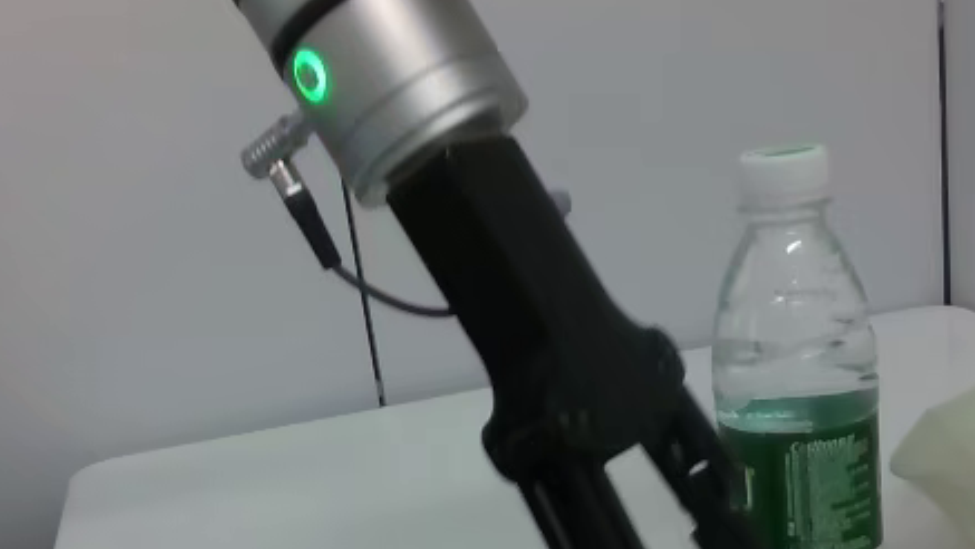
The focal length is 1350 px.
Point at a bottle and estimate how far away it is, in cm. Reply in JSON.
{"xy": [793, 355], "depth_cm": 47.9}
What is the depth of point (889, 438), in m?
0.707
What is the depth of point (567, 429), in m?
0.371
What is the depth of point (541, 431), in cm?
37.3
